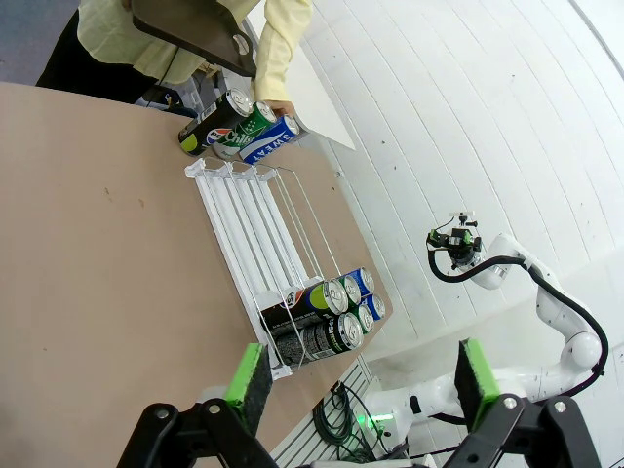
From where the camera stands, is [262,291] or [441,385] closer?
[262,291]

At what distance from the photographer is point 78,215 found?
0.362 m

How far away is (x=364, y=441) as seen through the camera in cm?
90.1

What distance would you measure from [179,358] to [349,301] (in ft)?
0.894

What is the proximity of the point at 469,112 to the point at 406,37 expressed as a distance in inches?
23.89

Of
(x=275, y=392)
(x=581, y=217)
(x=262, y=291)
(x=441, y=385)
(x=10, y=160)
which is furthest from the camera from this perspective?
(x=581, y=217)

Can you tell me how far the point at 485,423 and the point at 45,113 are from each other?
53.1 centimetres

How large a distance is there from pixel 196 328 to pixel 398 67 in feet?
6.394

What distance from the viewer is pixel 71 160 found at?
376mm

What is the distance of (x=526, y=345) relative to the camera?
1.659 metres

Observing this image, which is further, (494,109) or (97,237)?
(494,109)

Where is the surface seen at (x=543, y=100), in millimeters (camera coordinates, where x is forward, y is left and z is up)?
(1534, -1262, 750)

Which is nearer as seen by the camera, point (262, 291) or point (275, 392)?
point (275, 392)

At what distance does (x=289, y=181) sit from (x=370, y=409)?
689mm

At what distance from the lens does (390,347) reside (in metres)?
2.056

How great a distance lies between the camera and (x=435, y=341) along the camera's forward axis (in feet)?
6.279

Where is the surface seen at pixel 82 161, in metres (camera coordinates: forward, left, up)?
(0.391, 0.303, 0.102)

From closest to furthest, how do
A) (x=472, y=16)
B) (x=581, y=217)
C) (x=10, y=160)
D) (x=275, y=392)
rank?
(x=10, y=160), (x=275, y=392), (x=581, y=217), (x=472, y=16)

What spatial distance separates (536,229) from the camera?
5.290 ft

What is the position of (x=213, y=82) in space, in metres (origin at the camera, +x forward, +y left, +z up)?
(2.628, 0.808, 1.276)

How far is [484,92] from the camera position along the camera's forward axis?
66.37 inches

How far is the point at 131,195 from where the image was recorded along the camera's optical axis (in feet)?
1.461
